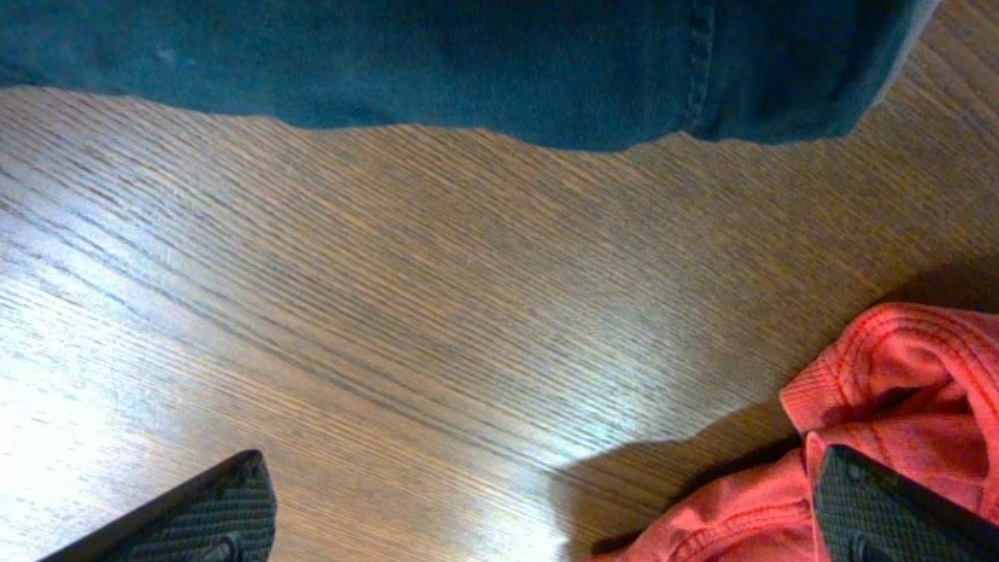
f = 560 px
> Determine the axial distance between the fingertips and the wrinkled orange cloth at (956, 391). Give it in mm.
57 mm
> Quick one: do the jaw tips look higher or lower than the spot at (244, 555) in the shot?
higher
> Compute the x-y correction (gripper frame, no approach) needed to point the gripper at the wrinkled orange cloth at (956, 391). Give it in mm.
right: 116 mm and down: 26 mm
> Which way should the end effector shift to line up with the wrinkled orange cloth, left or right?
right
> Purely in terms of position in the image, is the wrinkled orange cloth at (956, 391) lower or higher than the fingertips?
higher
